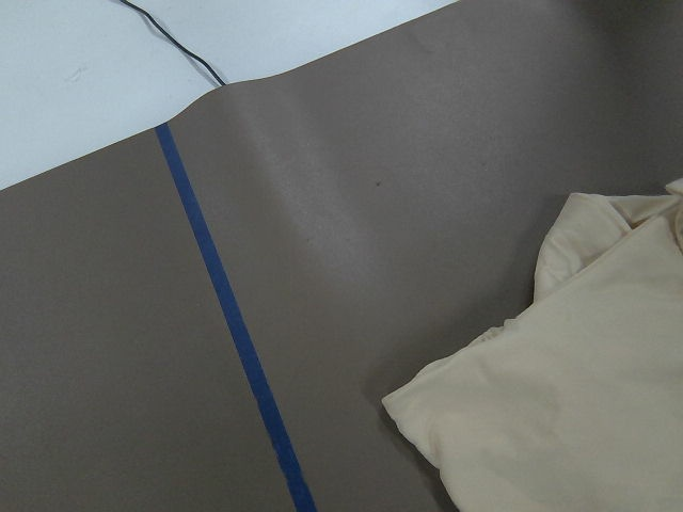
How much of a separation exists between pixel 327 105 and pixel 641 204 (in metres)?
0.219

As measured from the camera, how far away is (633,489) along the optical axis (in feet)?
0.839

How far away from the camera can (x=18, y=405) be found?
0.979 ft

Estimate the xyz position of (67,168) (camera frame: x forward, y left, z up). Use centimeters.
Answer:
(35.7, 19.8, 6.6)

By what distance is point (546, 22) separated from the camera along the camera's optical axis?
371 millimetres

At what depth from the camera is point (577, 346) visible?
28.4cm

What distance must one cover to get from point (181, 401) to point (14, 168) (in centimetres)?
34.3

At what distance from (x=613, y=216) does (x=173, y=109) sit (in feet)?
1.333

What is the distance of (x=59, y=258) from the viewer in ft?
1.089

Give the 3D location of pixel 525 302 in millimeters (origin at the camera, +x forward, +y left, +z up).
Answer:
(297, -110, -26)

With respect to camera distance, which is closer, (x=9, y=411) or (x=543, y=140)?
(x=9, y=411)

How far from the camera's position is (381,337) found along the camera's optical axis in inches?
11.66

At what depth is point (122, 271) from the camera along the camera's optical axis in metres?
0.325

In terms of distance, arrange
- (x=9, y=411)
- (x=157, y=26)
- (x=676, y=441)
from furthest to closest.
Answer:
(x=157, y=26) > (x=9, y=411) > (x=676, y=441)

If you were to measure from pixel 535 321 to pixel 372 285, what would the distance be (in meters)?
0.098

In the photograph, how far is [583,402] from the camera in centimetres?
27.3

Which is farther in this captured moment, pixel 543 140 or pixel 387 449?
pixel 543 140

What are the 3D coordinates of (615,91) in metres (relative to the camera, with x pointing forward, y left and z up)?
(0.344, -0.190, 0.117)

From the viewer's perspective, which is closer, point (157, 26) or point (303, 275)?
point (303, 275)

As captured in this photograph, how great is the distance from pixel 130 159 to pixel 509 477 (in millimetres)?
318

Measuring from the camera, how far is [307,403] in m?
0.286

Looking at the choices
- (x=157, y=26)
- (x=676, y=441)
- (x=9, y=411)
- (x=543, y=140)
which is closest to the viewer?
(x=676, y=441)

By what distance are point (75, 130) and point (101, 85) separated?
5.8cm
